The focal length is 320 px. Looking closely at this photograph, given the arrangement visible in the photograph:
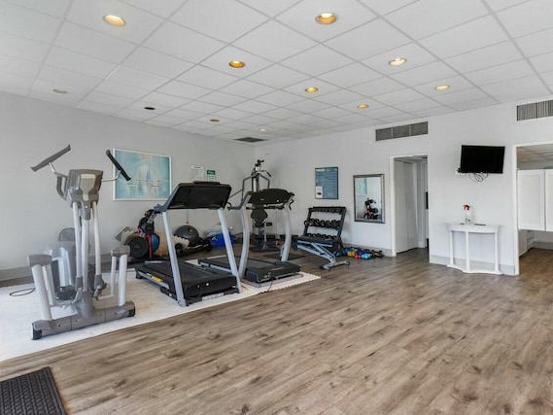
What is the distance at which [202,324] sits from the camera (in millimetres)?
3375

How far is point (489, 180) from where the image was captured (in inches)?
220

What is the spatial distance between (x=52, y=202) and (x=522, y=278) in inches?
318

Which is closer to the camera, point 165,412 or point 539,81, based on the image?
point 165,412

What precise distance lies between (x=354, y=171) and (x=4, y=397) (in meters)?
6.92

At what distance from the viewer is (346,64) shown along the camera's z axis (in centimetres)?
392

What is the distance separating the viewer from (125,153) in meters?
6.72

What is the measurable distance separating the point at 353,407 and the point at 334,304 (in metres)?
1.94

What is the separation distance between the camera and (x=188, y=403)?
2058 mm

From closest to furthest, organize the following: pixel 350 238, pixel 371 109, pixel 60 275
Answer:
1. pixel 60 275
2. pixel 371 109
3. pixel 350 238

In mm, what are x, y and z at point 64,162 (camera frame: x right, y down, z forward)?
(-3915, -826, 5875)

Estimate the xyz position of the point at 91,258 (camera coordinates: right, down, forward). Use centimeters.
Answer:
(-356, 97, 613)

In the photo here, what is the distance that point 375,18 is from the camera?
9.57 feet

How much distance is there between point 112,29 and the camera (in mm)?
3087

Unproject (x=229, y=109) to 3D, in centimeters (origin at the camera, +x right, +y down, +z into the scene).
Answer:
(-86, -180, 585)

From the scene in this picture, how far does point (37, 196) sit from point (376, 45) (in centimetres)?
585

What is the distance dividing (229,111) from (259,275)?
3.13 m

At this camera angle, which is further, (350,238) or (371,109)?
(350,238)

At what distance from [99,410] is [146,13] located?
3090 millimetres

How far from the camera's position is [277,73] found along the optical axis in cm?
418

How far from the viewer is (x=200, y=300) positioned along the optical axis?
13.4ft

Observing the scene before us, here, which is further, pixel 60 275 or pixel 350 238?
pixel 350 238

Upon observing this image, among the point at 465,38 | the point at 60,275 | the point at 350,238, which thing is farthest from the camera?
the point at 350,238
